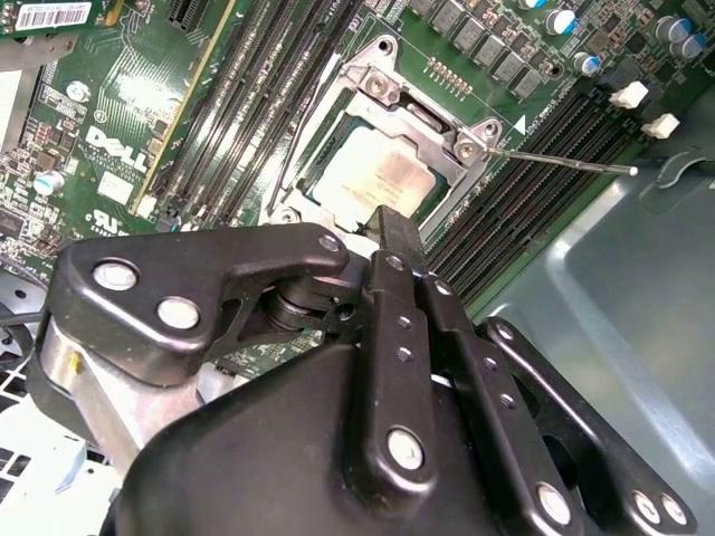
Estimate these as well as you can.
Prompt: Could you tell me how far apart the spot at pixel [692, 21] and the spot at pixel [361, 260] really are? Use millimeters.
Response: 162

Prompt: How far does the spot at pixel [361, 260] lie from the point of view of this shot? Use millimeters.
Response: 126

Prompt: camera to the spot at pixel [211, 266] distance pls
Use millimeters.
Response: 84

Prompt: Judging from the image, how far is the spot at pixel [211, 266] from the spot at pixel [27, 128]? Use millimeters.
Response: 160

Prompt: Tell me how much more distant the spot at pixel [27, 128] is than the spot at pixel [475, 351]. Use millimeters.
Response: 88

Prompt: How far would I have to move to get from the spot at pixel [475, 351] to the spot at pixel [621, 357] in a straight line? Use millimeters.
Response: 96

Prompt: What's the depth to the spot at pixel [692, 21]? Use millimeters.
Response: 168

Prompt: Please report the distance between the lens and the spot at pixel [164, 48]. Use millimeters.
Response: 169

